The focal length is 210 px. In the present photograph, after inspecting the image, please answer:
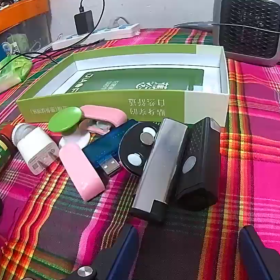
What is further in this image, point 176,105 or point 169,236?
point 176,105

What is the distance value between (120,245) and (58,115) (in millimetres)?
138

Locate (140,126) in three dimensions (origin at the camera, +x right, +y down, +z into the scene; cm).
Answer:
(0.0, -1.0, 16.2)

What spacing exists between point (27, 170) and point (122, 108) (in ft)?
0.359

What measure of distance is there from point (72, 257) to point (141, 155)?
0.272 feet

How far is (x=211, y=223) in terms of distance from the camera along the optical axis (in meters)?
0.116

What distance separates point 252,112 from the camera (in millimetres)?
194

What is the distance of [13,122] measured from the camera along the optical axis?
26.4 cm

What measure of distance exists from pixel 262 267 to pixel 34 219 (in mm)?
154

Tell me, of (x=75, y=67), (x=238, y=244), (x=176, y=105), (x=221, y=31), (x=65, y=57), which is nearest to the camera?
(x=238, y=244)

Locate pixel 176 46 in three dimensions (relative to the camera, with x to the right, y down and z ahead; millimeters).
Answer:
(46, -135, 280)

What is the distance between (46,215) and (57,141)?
84mm

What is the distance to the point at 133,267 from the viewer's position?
0.344 feet

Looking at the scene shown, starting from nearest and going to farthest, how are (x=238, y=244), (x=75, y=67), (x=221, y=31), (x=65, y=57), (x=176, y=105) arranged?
(x=238, y=244), (x=176, y=105), (x=221, y=31), (x=75, y=67), (x=65, y=57)

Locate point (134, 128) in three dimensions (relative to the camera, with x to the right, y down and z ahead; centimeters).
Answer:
(-0.4, -0.9, 16.0)

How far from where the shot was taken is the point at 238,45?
0.923 feet

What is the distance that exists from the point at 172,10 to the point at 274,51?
1.523ft

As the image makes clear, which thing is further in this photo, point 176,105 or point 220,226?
point 176,105

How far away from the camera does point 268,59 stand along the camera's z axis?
0.890ft

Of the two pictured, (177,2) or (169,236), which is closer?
(169,236)

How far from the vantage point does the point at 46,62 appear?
463 millimetres

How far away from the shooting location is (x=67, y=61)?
1.041 feet

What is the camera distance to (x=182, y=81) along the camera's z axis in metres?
0.256
